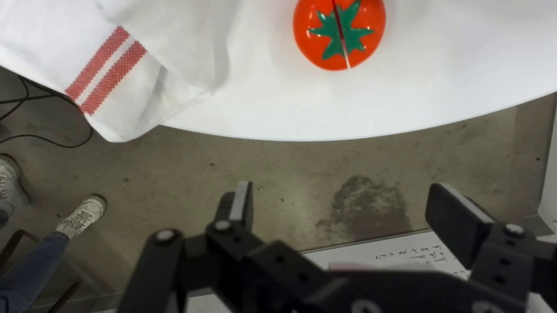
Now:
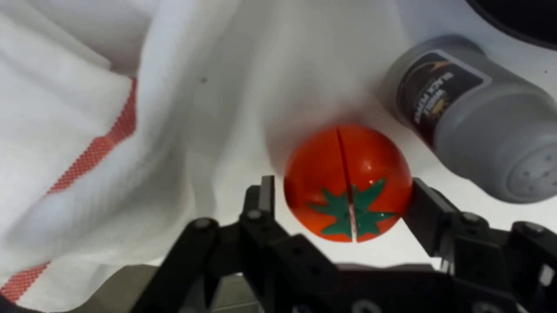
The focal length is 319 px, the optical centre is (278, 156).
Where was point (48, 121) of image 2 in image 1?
out of view
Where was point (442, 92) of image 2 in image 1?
out of view
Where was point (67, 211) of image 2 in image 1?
out of view
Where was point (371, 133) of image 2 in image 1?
out of view
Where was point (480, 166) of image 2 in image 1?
out of view
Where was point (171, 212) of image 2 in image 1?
[195, 15]
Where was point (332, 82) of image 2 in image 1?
out of view
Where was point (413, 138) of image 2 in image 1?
out of view
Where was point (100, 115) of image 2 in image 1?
out of view
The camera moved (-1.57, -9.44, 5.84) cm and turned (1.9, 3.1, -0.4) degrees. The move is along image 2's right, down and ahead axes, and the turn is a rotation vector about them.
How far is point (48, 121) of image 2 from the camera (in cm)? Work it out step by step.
Match in image 1: out of view, so can't triangulate
Estimated depth: about 13.4 cm
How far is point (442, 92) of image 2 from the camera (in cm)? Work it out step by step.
Match in image 1: out of view, so can't triangulate
Estimated depth: about 11.6 cm
